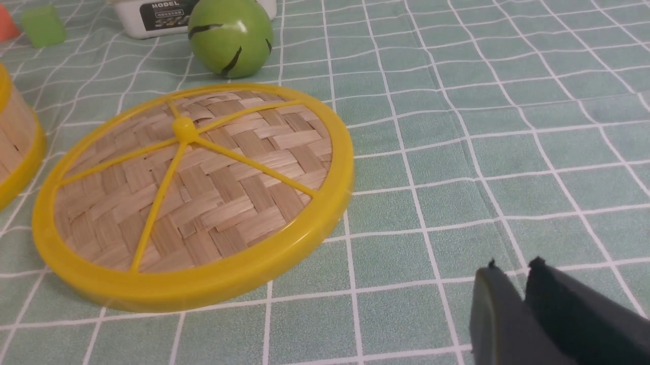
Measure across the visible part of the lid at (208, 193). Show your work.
True size ≈ 21.0 cm
Endpoints: (38, 250), (352, 145)
Size in the image = √((352 - 38)² + (250 - 145)²) = 331 px
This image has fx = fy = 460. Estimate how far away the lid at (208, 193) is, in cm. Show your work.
Depth = focal length · true size / size in the image = 460 · 21.0 / 331 = 29.2 cm
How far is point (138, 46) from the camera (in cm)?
51.5
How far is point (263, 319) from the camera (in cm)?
25.0
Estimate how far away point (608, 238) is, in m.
0.262
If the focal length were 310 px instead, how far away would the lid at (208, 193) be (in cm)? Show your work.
Depth = focal length · true size / size in the image = 310 · 21.0 / 331 = 19.7 cm
